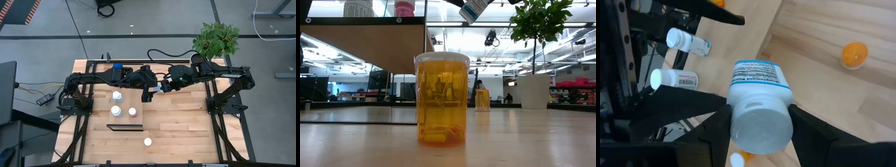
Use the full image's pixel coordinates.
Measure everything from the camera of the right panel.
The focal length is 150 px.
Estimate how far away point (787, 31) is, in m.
0.41
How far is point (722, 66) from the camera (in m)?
0.34
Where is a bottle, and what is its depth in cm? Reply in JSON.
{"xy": [759, 111], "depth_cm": 8.0}
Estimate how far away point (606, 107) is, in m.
0.11
